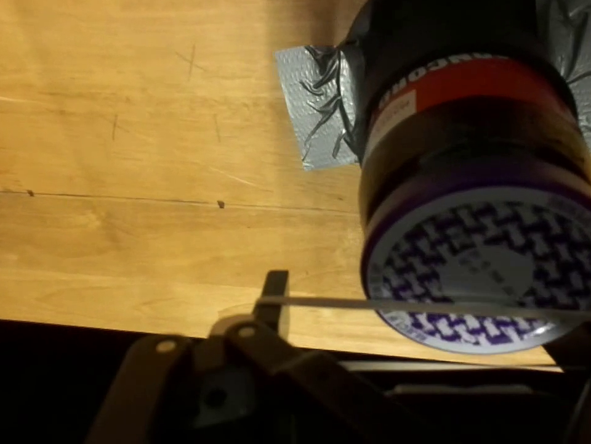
Q: Any idea how far pixel 201,24 is from the cup at 470,124, in centimetres? Leave out the unit.
A: 16.1
Q: i need the depth for the cup at 470,124
(in centimetres) Leave out the unit.
A: 11.7
Q: Depth of pixel 201,24 from the viewer, in centimetres? Leave out the unit.
A: 22.8
Q: Is pixel 182,42 at less than 60 cm from the camera? Answer yes or no.
A: yes
Q: is pixel 428,256 more distant from the lens than pixel 247,49
Answer yes or no.
A: no
Q: What depth does the camera see pixel 425,103 at, in centimetres? Leave out the unit.
A: 13.3
